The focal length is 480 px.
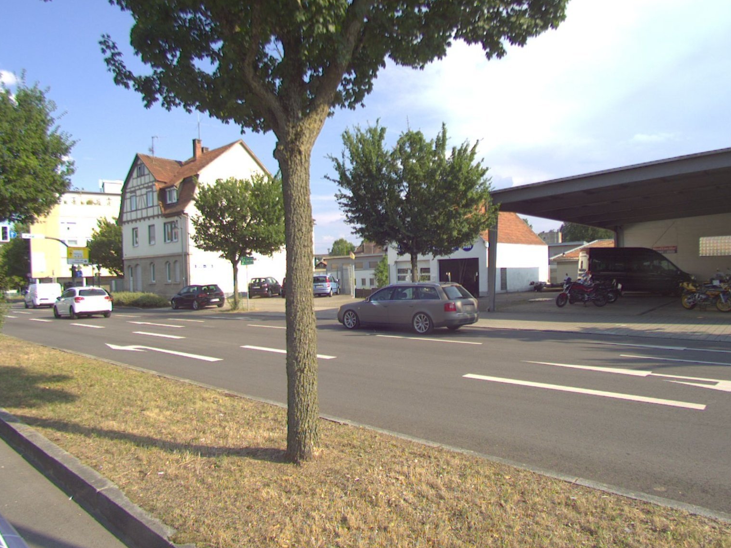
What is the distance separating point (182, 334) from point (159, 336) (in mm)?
880

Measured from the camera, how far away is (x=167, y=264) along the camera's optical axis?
122ft

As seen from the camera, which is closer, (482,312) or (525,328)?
(482,312)

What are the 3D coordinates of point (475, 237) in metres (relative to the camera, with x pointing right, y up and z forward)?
(3.96, 1.30, 17.21)

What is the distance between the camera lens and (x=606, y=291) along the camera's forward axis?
70.9 feet

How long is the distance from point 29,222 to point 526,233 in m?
34.8

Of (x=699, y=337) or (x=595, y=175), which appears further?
(x=595, y=175)

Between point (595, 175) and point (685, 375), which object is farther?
point (595, 175)

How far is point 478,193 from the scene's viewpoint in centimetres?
1736

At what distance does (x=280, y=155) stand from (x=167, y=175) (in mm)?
39864

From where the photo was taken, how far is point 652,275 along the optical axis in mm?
25549

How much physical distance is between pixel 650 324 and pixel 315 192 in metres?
14.1

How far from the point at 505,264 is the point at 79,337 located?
2611cm

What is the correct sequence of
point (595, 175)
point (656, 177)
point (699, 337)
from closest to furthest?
point (699, 337)
point (656, 177)
point (595, 175)

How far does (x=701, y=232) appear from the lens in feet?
103

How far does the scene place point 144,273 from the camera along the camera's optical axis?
39.3 m

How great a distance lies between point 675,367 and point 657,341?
11.5 feet

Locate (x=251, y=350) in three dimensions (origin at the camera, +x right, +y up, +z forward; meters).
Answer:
(-2.63, -1.71, 11.02)

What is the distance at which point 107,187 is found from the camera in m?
74.8

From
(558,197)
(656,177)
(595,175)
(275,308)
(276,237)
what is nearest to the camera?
(656,177)

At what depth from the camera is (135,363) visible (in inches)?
358

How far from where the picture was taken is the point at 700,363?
8213mm

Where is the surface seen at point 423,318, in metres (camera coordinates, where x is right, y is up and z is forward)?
(1.60, -1.19, 13.16)
